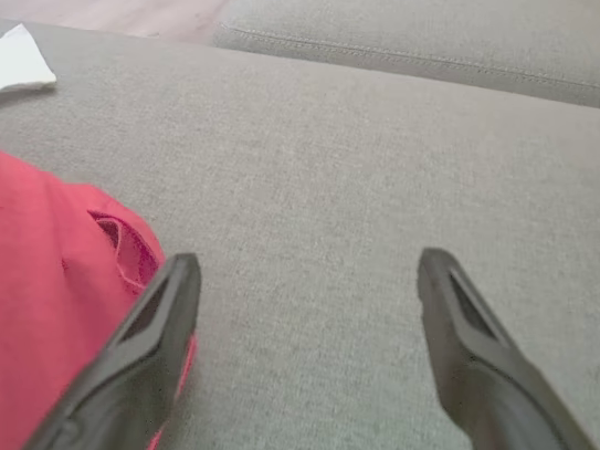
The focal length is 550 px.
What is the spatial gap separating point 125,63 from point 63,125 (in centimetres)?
10.8

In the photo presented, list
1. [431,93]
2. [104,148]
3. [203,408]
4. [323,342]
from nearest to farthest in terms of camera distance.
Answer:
[203,408] < [323,342] < [104,148] < [431,93]

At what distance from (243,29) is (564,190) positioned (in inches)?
17.19

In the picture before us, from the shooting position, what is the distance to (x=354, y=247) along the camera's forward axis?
0.261 meters

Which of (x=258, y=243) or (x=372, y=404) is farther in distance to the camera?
(x=258, y=243)

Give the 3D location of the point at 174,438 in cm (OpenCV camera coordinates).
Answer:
(-4.4, 7.5, 19.1)

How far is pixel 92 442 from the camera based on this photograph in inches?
2.69

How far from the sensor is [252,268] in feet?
0.811

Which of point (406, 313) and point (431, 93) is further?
point (431, 93)

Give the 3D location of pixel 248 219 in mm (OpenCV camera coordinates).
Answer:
(-26, -3, 271)

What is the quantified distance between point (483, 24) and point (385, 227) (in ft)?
1.471

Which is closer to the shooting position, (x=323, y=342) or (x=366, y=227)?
(x=323, y=342)

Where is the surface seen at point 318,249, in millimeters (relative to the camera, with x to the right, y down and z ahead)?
(9, 11, 259)

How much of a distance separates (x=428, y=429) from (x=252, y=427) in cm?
6.4

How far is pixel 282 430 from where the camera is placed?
195mm

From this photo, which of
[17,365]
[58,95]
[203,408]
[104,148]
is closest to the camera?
[17,365]

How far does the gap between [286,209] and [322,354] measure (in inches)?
3.43

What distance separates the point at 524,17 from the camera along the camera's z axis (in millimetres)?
634

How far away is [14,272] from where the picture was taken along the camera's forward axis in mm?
183

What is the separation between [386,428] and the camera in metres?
0.197

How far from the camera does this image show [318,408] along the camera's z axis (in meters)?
0.201

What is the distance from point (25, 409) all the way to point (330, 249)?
14.4 cm

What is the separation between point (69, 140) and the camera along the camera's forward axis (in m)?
0.314
